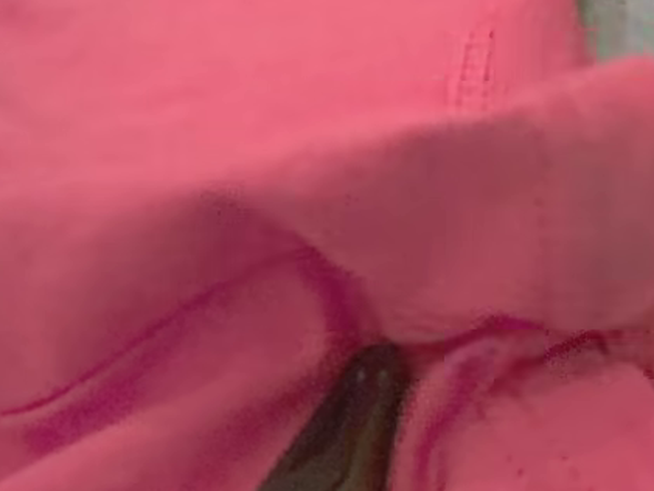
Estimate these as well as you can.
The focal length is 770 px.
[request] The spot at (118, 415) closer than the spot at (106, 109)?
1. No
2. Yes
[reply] 2.
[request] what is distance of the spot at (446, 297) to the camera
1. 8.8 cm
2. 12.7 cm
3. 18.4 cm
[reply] 1.
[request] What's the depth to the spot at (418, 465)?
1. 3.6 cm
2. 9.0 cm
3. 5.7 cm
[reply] 2.
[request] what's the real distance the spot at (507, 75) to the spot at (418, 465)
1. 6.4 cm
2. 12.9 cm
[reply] 1.
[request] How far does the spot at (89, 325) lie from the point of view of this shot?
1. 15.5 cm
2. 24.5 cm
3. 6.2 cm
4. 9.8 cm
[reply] 4.
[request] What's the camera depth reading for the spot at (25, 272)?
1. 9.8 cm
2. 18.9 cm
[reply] 1.
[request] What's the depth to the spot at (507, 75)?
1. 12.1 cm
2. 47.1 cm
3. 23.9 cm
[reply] 1.
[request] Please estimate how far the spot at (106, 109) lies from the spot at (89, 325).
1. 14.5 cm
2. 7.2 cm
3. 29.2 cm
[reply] 2.
